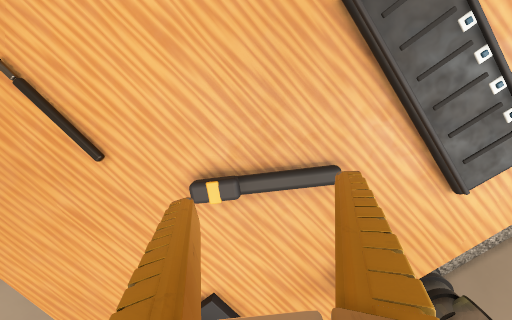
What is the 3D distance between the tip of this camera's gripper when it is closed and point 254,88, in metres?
0.221

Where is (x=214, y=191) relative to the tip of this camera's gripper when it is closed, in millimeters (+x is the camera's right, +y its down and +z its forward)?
(-78, 20, 158)

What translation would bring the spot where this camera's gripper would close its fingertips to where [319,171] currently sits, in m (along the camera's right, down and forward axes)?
(0.101, -0.015, 0.158)

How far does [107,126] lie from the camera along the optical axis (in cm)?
34.6

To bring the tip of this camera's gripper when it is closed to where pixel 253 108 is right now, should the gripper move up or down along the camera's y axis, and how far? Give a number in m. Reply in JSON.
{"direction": "up", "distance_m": 0.124}

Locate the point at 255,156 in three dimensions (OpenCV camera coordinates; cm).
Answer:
(-0.1, -0.6, 34.7)

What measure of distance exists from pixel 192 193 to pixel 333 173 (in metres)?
0.245

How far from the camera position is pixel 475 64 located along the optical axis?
0.283 metres

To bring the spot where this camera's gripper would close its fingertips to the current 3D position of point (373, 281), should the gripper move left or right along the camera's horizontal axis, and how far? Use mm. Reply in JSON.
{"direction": "right", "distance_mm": 28}

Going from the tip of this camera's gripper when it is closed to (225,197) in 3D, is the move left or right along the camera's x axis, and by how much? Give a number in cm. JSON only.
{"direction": "left", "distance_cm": 6.0}

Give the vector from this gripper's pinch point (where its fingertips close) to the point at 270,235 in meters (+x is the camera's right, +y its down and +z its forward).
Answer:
(0.022, 0.119, 0.218)

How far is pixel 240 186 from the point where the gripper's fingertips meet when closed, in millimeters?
171

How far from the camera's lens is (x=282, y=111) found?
0.327 meters

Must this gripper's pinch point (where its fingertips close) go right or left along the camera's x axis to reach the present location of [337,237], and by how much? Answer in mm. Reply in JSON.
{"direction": "right", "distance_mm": 28}

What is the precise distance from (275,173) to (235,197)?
81 millimetres

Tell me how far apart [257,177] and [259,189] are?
0.022m

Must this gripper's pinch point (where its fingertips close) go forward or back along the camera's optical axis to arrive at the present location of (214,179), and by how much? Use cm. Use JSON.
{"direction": "forward", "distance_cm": 16.9}

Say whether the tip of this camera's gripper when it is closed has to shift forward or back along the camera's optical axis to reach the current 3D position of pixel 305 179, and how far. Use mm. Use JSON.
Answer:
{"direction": "forward", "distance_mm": 159}

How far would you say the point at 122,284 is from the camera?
0.426 metres

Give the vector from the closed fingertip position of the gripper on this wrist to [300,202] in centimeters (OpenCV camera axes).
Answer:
(7.9, 4.8, 19.9)
